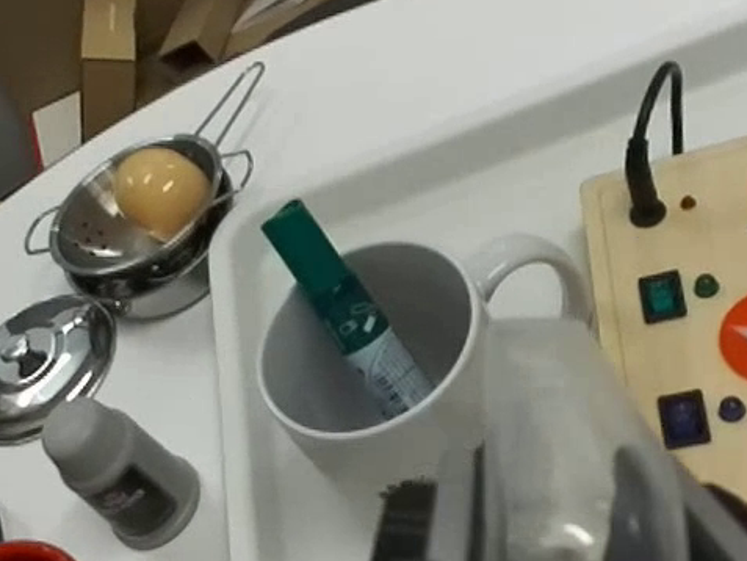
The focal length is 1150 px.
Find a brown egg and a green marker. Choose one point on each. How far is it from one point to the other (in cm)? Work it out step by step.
Brown egg: pixel (160, 182), depth ≈ 60.2 cm
Green marker: pixel (342, 303), depth ≈ 41.5 cm
Offset across the image ≈ 12.3 cm
Depth offset = 60.2 - 41.5 = 18.7 cm
Total distance = sqrt(offset across the image^2 + depth offset^2) = sqrt(12.3^2 + 18.7^2) = 22.4 cm
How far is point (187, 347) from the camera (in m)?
0.600
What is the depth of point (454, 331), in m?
0.419
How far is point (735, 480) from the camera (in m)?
0.393
